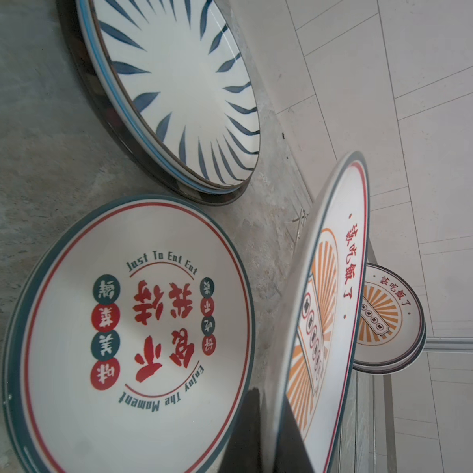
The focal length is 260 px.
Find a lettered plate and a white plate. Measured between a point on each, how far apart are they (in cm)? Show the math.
Lettered plate: at (128, 352), depth ≈ 18.1 cm
White plate: at (312, 352), depth ≈ 16.0 cm
Gap in the image plane ≈ 12.2 cm
Depth gap = 18.1 - 16.0 = 2.1 cm
Distance = sqrt(gap in the image plane^2 + depth gap^2) = sqrt(12.2^2 + 2.1^2) = 12.4 cm
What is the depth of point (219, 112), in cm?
28.8
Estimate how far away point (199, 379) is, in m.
0.23
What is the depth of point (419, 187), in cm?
55.8
